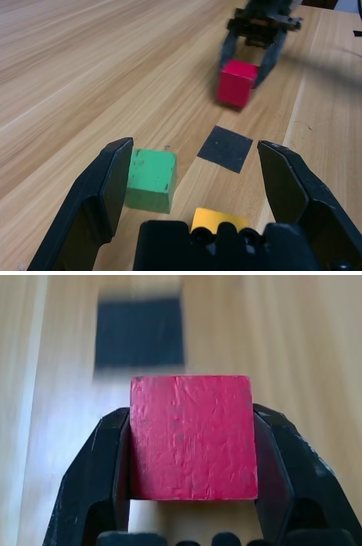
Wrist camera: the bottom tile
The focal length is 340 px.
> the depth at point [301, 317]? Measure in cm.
19.0 cm.
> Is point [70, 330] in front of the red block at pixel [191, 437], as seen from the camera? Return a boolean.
False
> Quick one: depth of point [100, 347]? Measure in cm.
18.3 cm.
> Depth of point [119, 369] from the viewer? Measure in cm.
17.8 cm.
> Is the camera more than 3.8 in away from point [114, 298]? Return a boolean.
True
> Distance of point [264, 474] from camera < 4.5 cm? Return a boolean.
False
